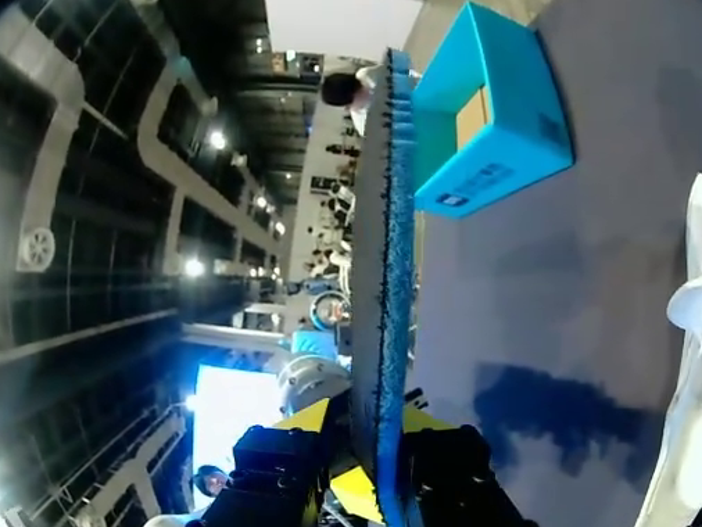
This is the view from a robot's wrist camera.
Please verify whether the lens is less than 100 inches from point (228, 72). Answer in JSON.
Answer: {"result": false}
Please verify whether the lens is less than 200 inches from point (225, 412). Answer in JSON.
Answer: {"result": true}
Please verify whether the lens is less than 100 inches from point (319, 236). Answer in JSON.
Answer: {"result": false}
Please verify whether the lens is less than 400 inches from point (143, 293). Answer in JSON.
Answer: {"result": true}
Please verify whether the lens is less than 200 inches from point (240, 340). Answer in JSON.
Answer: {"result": false}
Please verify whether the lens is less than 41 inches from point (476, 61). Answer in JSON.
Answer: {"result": true}
